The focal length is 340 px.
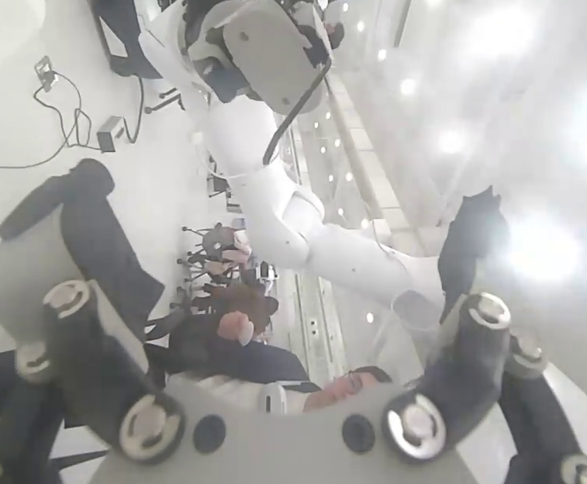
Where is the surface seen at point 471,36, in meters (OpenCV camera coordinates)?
(2.470, -2.879, 4.392)

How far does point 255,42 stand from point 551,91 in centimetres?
498.6

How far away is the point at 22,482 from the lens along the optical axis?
0.223 feet

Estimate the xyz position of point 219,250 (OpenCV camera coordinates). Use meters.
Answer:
(-0.762, 0.049, 3.629)

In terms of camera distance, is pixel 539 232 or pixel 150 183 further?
pixel 539 232

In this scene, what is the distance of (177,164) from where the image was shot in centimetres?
320.7

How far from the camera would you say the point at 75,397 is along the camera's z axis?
7.2 cm

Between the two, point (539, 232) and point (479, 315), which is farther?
point (539, 232)

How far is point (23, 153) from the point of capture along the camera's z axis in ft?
4.254

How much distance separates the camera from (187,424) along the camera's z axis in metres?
0.066

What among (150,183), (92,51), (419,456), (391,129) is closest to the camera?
(419,456)

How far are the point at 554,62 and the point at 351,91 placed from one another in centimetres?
380.9

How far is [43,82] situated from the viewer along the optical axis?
1339 mm

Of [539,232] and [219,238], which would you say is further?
[539,232]

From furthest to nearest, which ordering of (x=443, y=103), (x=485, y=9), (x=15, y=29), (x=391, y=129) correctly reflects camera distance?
(x=391, y=129) > (x=443, y=103) > (x=485, y=9) > (x=15, y=29)

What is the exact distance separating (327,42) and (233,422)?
0.152 m

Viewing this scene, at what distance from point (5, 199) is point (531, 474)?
5.256 feet

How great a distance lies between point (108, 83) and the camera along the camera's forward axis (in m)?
1.850

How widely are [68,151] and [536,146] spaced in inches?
188.62

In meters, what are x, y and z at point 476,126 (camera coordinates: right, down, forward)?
(2.604, -1.674, 4.707)

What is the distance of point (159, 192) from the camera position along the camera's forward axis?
2819mm

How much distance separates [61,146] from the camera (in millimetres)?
1512

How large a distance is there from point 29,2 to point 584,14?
4.945 m
